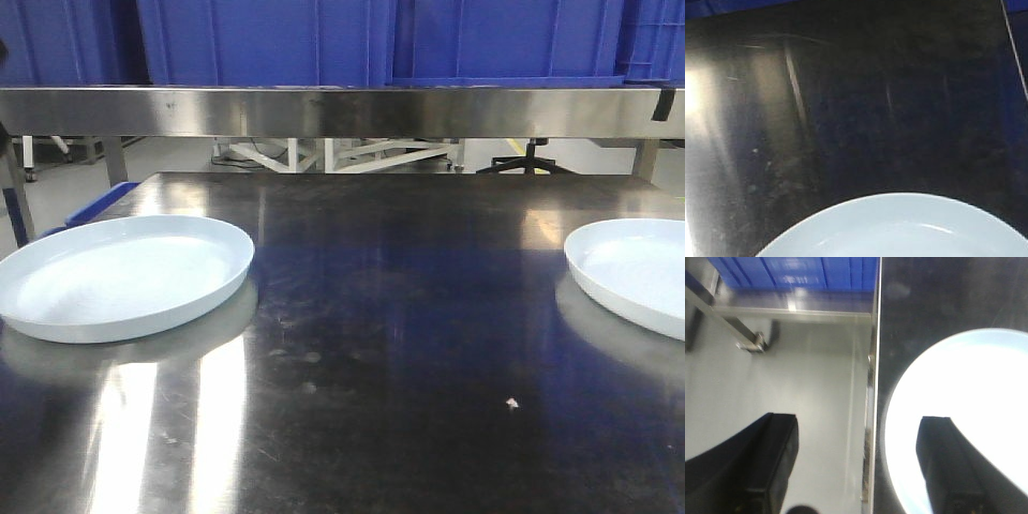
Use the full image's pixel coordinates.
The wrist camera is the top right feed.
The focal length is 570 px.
point [945, 182] camera range - 334mm
distance point [845, 105] to point [813, 92] - 28mm
point [841, 250] distance from lens - 313mm
point [845, 105] z-depth - 395mm
distance from camera to point [782, 118] - 401mm
point [751, 83] z-depth - 431mm
